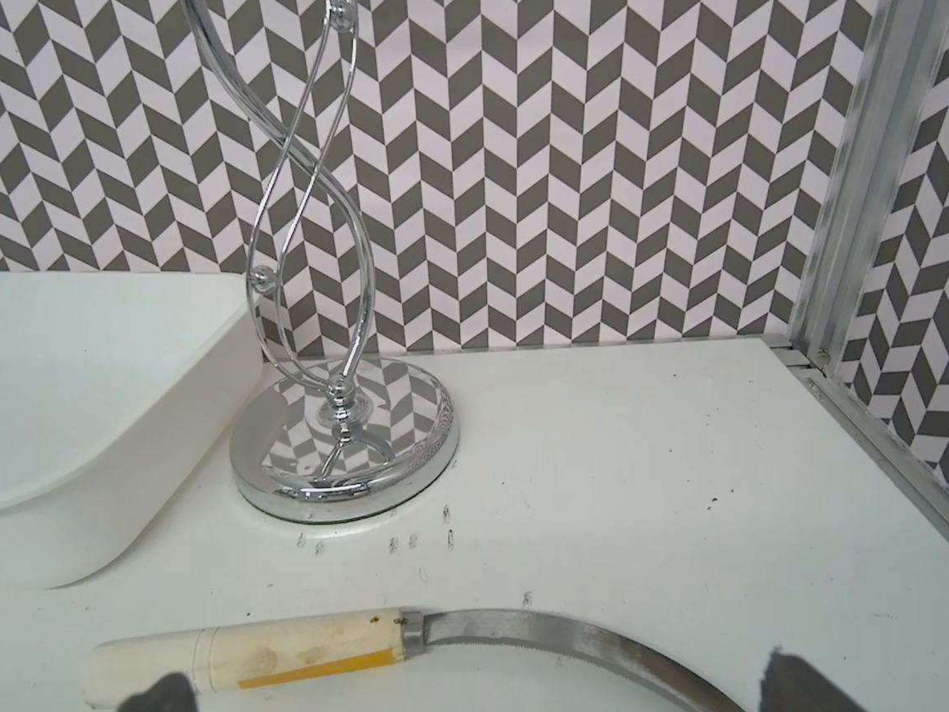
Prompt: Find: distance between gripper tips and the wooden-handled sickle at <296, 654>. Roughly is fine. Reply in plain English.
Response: Estimated at 15 cm.

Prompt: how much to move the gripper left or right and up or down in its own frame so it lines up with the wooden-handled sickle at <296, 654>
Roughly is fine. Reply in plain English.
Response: You'd move 6 cm to the left and 11 cm down.

